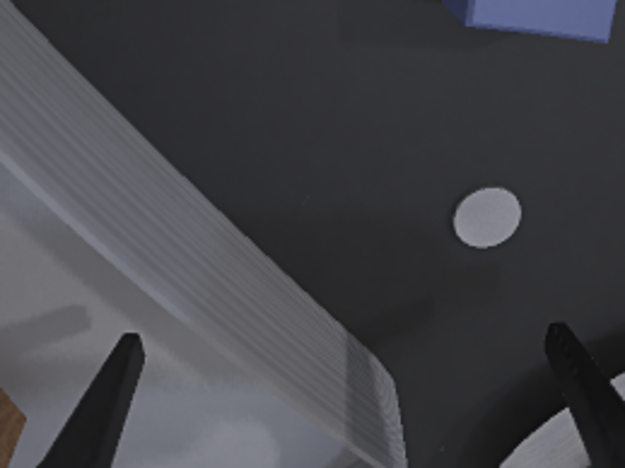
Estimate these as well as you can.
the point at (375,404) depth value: 16.3 centimetres
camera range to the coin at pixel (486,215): 15.2 centimetres
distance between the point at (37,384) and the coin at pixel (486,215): 15.6 centimetres
